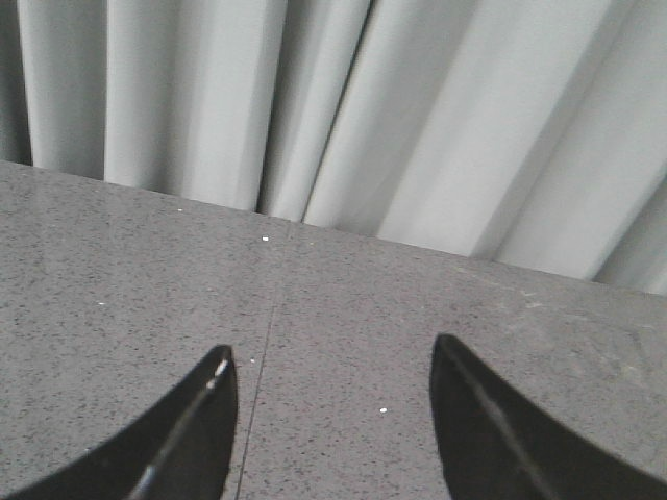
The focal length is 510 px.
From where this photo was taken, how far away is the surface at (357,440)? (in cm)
42.0 cm

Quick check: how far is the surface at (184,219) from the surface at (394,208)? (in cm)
27.6 cm

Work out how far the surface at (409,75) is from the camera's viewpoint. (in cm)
56.8 cm

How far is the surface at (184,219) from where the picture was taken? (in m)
0.606 m

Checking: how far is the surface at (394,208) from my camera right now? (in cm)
70.0 cm

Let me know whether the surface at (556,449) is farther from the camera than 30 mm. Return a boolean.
true

